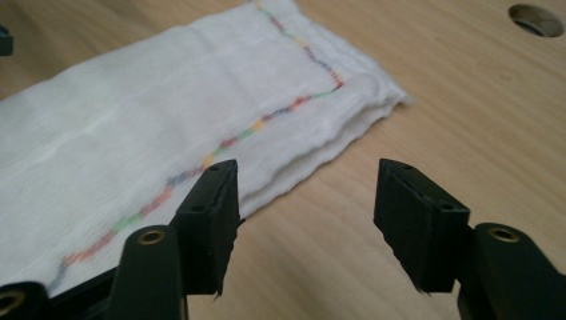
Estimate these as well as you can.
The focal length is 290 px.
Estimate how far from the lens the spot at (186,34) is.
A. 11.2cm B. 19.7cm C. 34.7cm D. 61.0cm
B
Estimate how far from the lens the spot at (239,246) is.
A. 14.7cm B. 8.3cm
A
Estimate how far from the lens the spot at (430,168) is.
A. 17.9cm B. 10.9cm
A
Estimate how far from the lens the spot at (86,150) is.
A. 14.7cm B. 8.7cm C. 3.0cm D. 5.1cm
A
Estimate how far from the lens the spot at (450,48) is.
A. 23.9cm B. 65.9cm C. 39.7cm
A
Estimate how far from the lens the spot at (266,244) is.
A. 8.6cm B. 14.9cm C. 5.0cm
B
